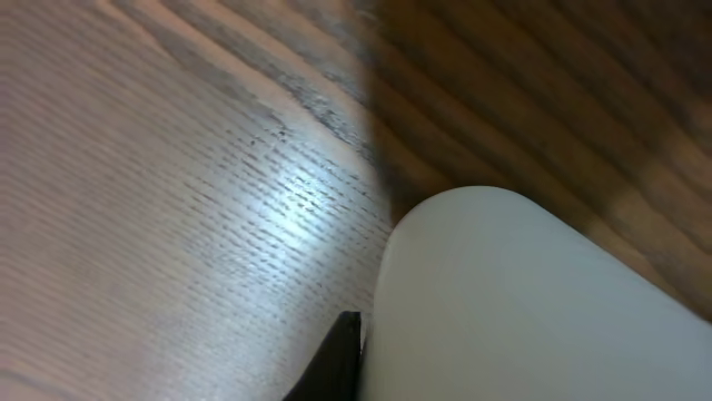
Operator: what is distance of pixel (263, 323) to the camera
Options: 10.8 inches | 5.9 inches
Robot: 5.9 inches
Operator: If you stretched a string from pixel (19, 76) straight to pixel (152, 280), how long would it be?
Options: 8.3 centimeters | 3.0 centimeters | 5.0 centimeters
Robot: 8.3 centimeters
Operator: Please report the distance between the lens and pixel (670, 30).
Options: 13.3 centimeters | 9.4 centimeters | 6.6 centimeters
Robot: 9.4 centimeters
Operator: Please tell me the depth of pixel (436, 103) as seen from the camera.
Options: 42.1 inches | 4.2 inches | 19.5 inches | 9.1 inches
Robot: 4.2 inches
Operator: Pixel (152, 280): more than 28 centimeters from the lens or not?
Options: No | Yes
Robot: No
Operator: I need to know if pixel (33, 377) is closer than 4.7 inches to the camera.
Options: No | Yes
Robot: No
